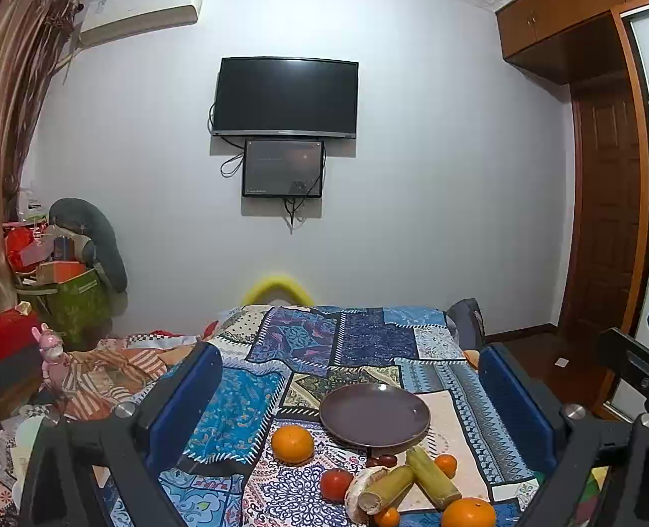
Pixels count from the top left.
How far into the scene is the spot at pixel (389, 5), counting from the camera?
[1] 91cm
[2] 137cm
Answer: 2
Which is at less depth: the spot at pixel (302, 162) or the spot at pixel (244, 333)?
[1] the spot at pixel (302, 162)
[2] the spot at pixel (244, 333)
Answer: 2
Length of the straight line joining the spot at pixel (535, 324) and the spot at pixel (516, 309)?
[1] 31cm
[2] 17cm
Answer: 1
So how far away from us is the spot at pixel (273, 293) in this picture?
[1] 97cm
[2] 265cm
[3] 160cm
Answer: 3
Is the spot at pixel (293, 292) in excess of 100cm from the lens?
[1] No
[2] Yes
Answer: 2
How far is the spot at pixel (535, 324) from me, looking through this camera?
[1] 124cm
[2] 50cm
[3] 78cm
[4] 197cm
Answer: 4
